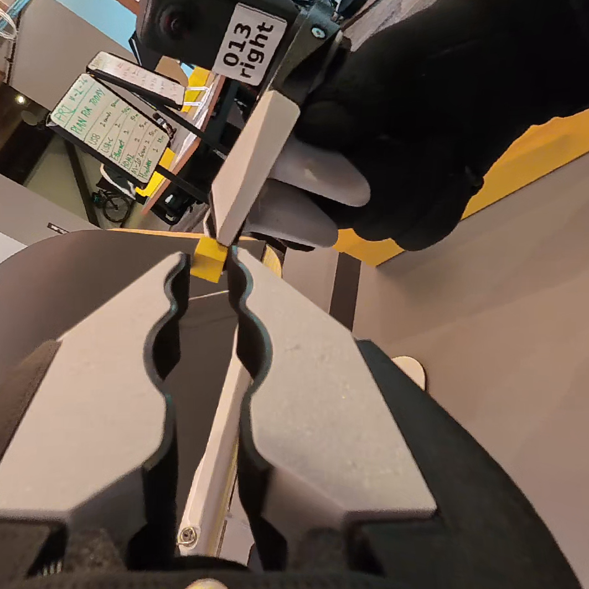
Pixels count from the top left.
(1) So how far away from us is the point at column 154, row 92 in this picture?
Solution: 140.0 centimeters
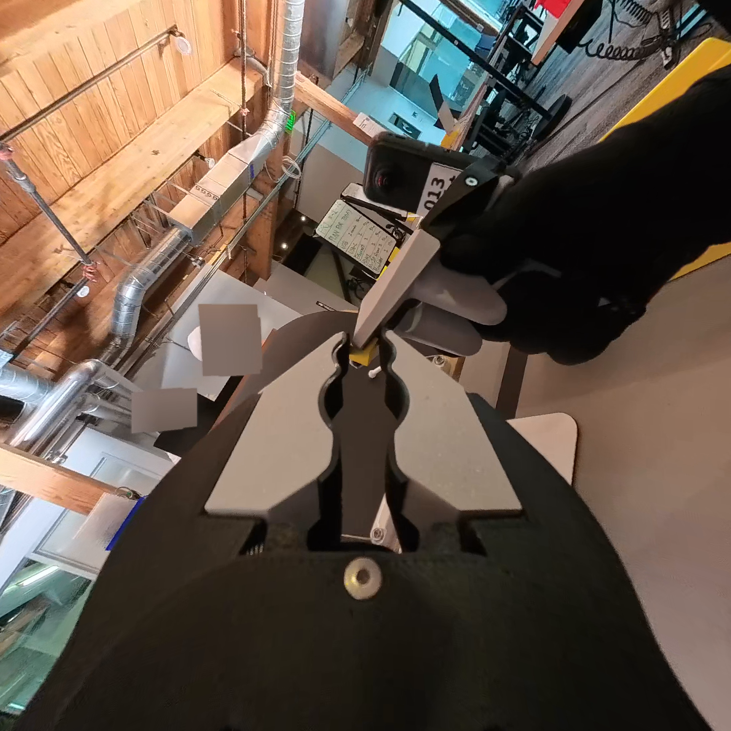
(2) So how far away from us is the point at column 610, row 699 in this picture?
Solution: 3.8 centimeters
